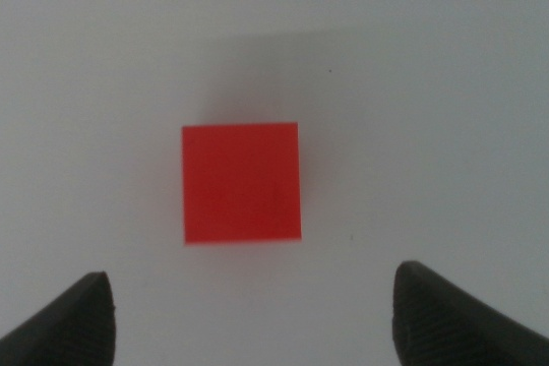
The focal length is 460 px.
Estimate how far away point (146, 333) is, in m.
0.246
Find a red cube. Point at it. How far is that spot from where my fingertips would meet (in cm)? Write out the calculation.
Where the fingertips would meet: pixel (258, 303), depth ~ 11.9 cm
Red cube: pixel (242, 183), depth ~ 19.3 cm
Ahead = object depth - fingertip depth = 19.3 - 11.9 = 7.4 cm
Right of the fingertips ~ -0.4 cm
Down from the fingertips ~ -3.1 cm
Distance = sqrt(ahead**2 + right**2 + down**2) = sqrt(7.4**2 + (-0.4)**2 + (-3.1)**2) = 8.0 cm
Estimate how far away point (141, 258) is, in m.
0.249
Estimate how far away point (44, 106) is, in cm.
25.3
